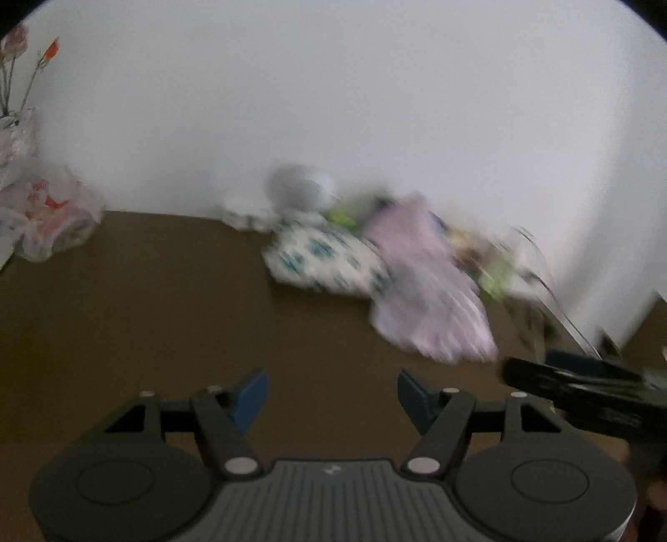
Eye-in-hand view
**Question:** Of the surface at (x=150, y=89) and the surface at (x=136, y=170), which has the smaller depth?
**Answer:** the surface at (x=150, y=89)

**Question:** In terms of depth, which comes first from the camera: the surface at (x=527, y=402) or the surface at (x=140, y=111)?
**Answer:** the surface at (x=527, y=402)

**Question:** Let me know whether the surface at (x=301, y=390) is farther from the camera than 600 mm. True or false?
**Answer:** false

**Question:** Depth of the surface at (x=119, y=166) from the viewer?
**Answer:** roughly 439 mm

**Question:** Taking 600 mm as the threshold, is the surface at (x=121, y=305) beyond it from the camera? True or false?
**Answer:** false

